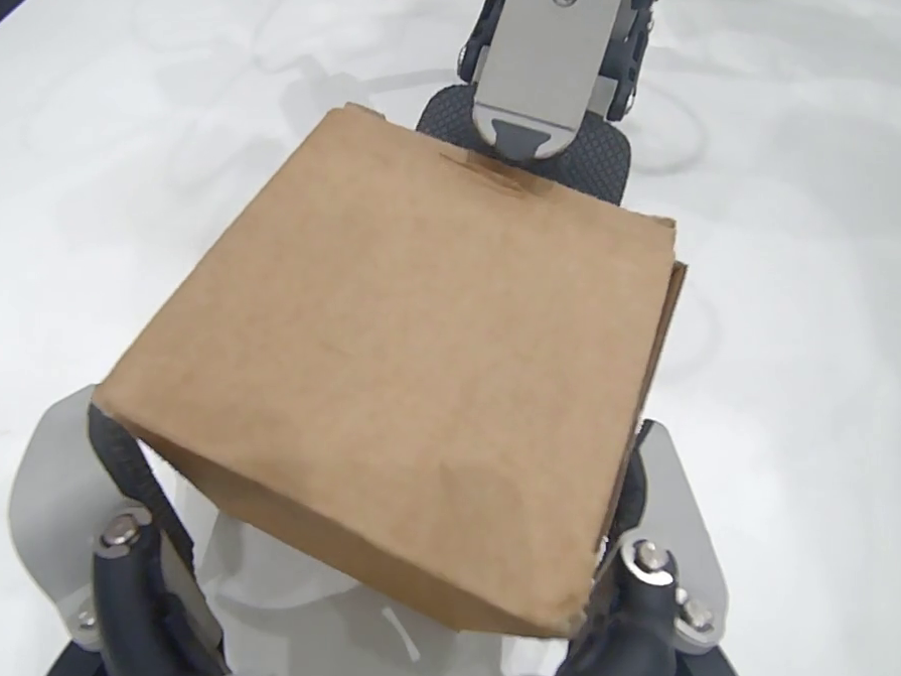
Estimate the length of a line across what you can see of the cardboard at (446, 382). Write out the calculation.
True size: about 8.5 cm
Opposite edges: (181, 285), (630, 450)
Size in the image = sqrt((630 - 181)^2 + (450 - 285)^2) = 478 px
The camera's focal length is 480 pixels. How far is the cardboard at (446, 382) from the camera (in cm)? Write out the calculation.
Depth = focal length * true size / size in the image = 480 * 8.5 / 478 = 8.5 cm
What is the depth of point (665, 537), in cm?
8.7
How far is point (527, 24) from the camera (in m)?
0.087
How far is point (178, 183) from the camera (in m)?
0.196
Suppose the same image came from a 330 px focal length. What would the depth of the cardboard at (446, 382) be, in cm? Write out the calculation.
Depth = focal length * true size / size in the image = 330 * 8.5 / 478 = 5.9 cm
